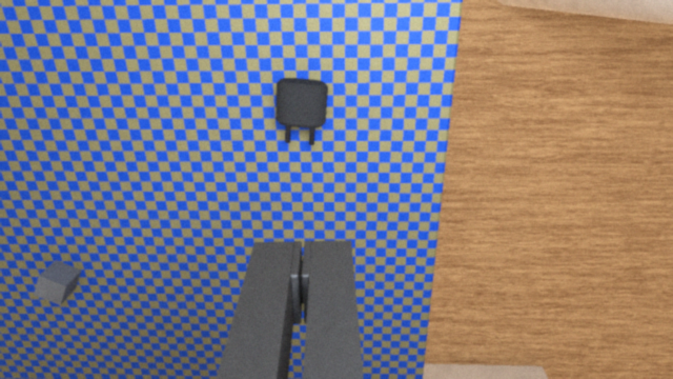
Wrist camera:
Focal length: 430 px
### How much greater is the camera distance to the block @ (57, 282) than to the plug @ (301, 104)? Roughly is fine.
8 cm.

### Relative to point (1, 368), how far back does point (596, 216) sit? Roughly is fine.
94 cm.

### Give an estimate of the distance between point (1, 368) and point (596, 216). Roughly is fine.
156 cm.

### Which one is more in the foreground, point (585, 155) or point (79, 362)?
Point (79, 362).

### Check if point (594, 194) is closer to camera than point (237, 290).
No.

